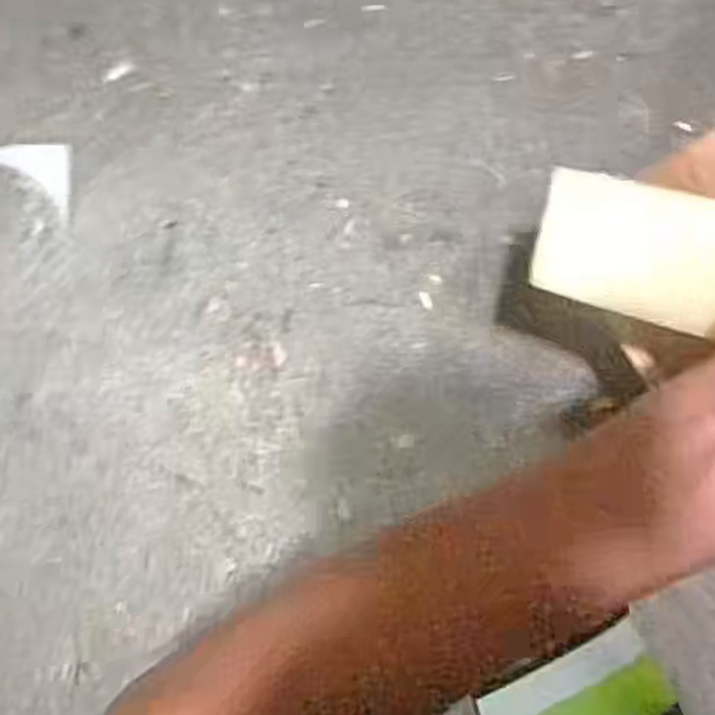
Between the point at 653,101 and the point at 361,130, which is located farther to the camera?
the point at 361,130

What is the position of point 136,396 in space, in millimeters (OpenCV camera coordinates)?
(-140, 20, 604)

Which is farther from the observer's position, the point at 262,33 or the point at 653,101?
the point at 262,33

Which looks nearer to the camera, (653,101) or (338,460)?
(653,101)

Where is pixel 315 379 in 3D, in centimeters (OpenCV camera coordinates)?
(-2.4, 1.0, 56.9)

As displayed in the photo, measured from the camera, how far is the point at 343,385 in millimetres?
565

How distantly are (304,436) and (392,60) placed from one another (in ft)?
0.796

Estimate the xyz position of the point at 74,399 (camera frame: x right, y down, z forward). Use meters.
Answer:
(-0.182, 0.022, 0.618)

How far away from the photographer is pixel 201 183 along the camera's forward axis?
0.576m

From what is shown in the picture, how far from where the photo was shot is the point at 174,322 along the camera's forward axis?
59.2 centimetres

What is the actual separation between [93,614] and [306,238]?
27.9 cm

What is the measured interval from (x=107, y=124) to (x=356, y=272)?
197mm

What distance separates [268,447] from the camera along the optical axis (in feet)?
1.915

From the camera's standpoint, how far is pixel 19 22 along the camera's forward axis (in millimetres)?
593

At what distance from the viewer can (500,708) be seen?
20.51 inches

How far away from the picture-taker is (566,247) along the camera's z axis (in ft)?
1.188

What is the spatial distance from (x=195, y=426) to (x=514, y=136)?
0.275 meters

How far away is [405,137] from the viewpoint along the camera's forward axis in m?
0.538

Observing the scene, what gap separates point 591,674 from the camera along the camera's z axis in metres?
0.514

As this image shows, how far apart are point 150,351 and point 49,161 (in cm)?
14.4

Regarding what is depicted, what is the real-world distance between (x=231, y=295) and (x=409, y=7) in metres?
0.216
